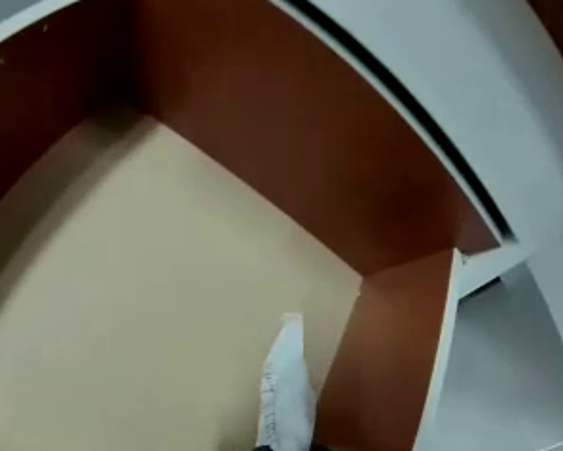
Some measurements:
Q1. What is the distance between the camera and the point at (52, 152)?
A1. I'd say 19.8 cm.

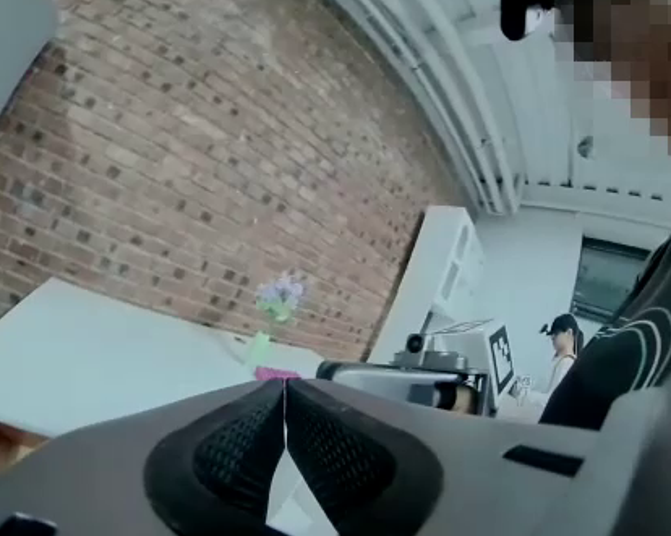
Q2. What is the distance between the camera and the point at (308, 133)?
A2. I'd say 108.6 cm.

